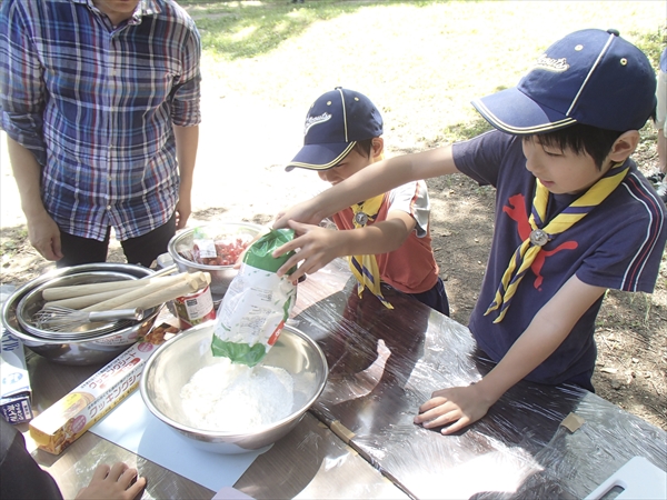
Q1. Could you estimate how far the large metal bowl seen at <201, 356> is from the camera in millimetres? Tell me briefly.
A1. Approximately 1236 millimeters.

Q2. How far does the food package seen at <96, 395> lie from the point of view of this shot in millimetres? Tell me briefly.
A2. Roughly 1160 millimeters from the viewpoint.

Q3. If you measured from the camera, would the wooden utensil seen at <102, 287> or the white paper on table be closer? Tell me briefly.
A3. Closer: the white paper on table

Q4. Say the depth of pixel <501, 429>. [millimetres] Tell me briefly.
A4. Estimated at 1163 millimeters.

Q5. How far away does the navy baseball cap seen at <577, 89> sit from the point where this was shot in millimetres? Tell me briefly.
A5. Roughly 1082 millimeters.

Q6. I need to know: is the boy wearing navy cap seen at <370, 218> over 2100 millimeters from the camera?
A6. Nope.

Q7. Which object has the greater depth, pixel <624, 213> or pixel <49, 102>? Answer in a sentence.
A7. The more distant is pixel <49, 102>.

